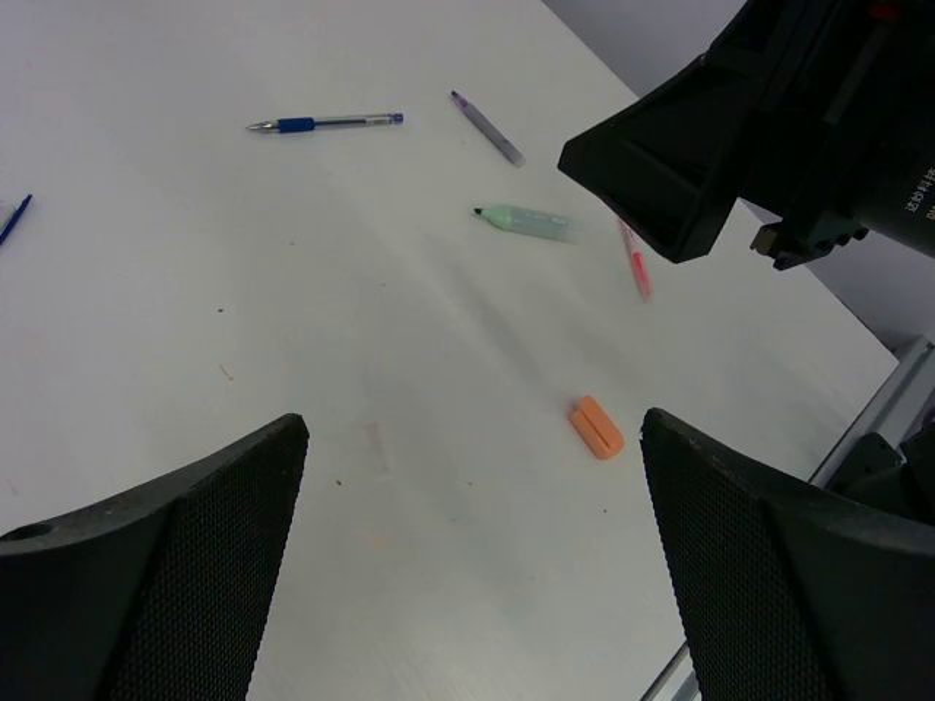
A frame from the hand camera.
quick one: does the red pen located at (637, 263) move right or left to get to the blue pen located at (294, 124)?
left
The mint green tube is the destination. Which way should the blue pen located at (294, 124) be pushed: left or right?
right
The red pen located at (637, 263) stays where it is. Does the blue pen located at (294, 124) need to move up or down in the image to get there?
down
